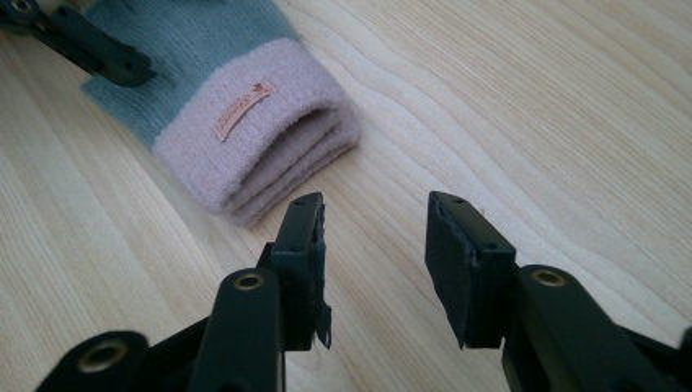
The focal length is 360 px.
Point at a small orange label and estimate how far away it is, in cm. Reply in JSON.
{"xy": [263, 89], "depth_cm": 15.0}
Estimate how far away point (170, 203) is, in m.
0.180
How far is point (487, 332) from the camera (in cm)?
7.6
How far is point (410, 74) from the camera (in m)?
0.194
